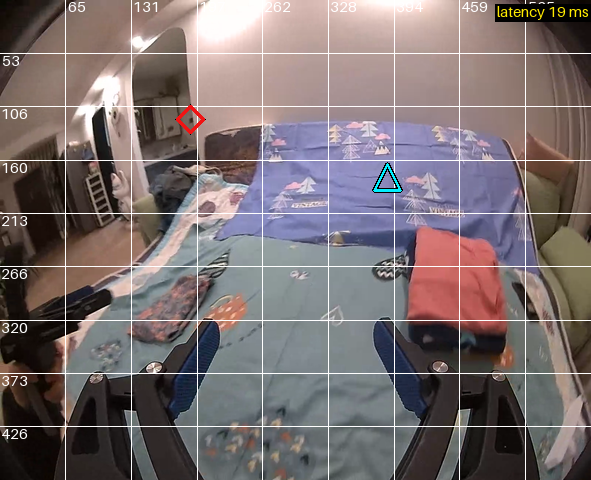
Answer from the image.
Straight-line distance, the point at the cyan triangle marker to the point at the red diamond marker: 329cm.
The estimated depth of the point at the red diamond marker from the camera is 276cm.
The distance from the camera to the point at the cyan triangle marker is 91cm.
